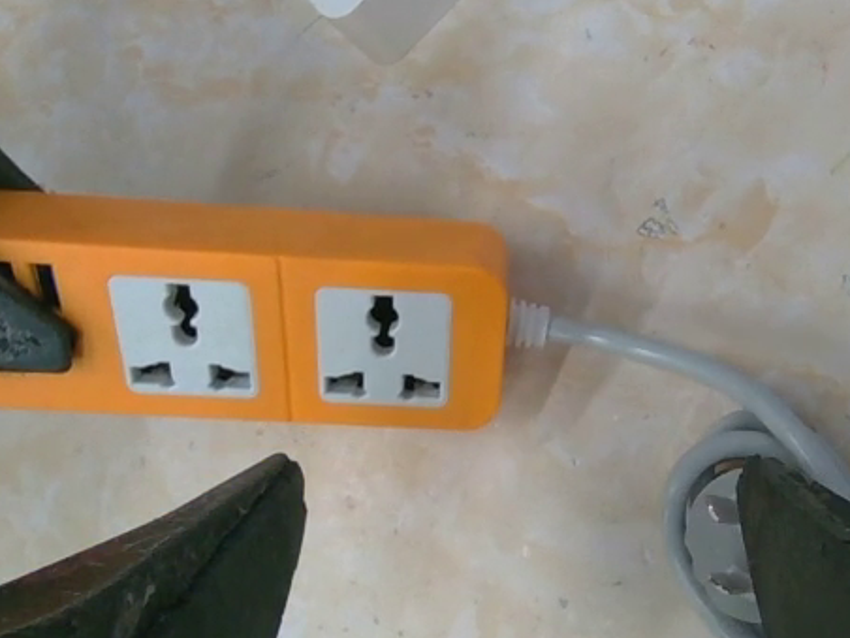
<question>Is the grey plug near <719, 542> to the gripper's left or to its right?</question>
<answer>right</answer>
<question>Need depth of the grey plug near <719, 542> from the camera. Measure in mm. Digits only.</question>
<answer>217</answer>
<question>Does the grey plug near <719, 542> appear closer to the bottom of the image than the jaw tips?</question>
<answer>yes</answer>
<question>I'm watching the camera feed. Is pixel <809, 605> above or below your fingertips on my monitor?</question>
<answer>below</answer>
